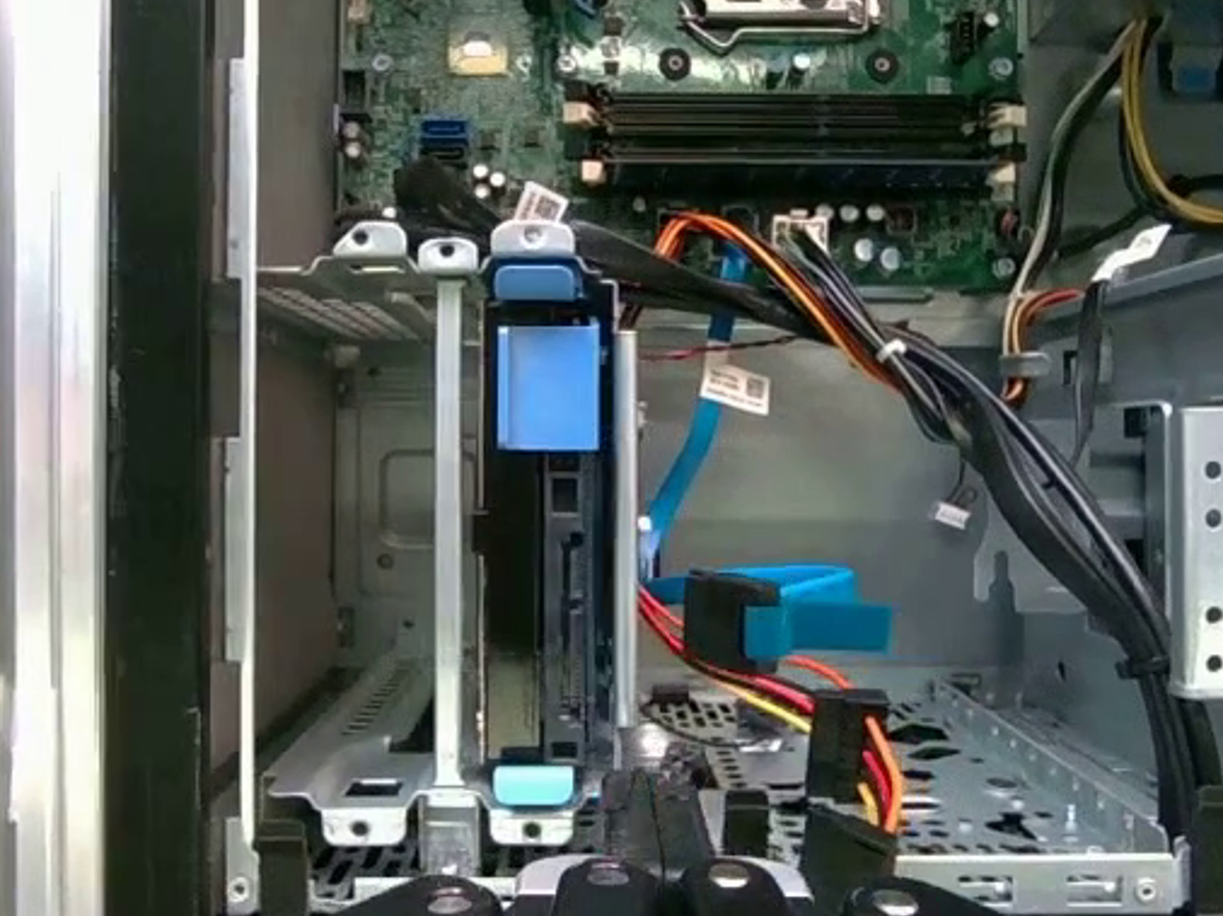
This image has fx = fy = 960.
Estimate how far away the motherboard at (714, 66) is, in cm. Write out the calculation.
Real size ≈ 24.3 cm
Edges: (342, 66), (1021, 66)
Size in pixels = 1021 − 342 = 679 px
Depth = focal length × real size ÷ size in pixels = 960 × 24.3 ÷ 679 = 34.4 cm
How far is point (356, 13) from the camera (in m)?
0.335
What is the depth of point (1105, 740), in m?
0.288
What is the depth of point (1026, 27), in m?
0.354
